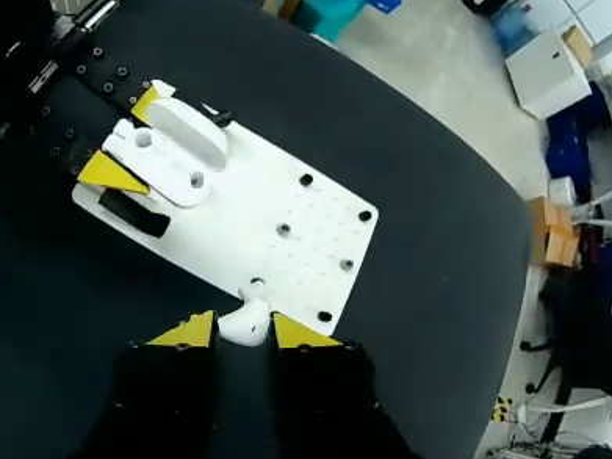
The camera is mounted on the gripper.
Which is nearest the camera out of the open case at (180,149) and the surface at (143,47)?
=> the open case at (180,149)
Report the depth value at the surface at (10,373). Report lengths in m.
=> 0.206 m
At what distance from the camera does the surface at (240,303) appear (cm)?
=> 31.6 cm
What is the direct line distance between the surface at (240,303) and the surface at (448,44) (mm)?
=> 2283 mm
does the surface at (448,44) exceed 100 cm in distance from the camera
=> yes
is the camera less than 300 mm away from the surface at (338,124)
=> no
